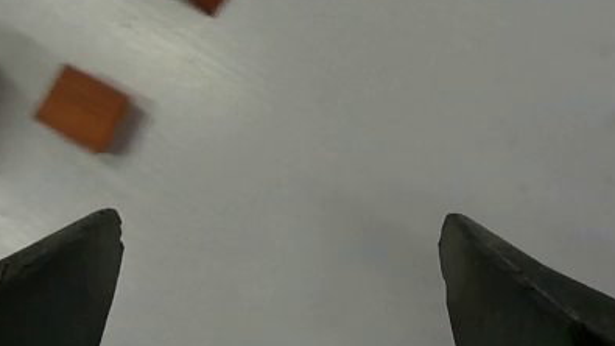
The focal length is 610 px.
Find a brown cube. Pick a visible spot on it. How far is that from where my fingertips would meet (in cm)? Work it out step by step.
Where the fingertips would meet: at (278, 225), depth ≈ 14.9 cm
Brown cube: at (81, 106), depth ≈ 27.5 cm
Ahead = object depth - fingertip depth = 27.5 - 14.9 = 12.6 cm
Right of the fingertips ≈ -9.3 cm
Down from the fingertips ≈ -3.8 cm
Total distance = sqrt(ahead^2 + right^2 + down^2) = sqrt(12.6^2 + (-9.3)^2 + (-3.8)^2) = 16.1 cm
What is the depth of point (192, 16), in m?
0.298
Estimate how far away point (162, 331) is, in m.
0.282
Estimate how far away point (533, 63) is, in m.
0.298
